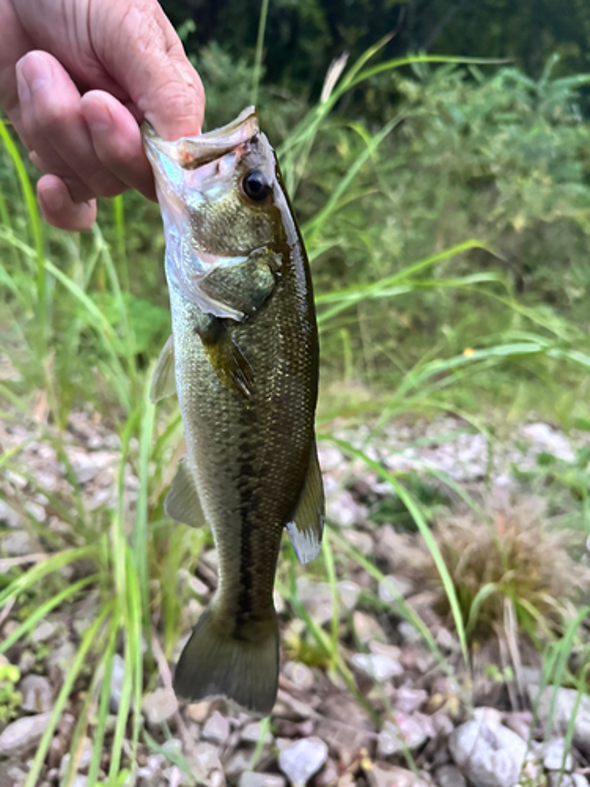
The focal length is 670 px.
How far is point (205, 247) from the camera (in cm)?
26.7
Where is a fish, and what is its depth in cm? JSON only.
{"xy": [236, 391], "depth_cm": 25.9}
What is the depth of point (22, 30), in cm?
32.1
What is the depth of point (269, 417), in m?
0.258
